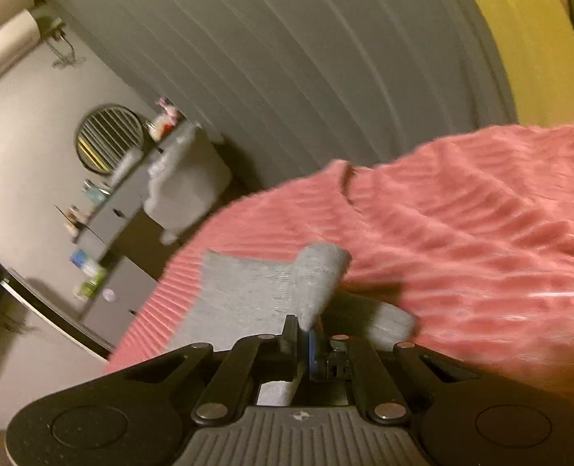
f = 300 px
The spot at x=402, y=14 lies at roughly 27.2 inches from the camera.
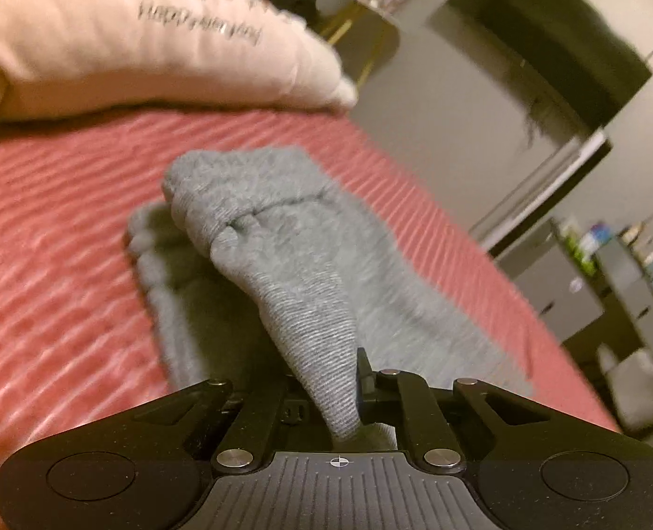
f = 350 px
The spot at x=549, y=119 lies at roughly 56.5 inches from the camera.
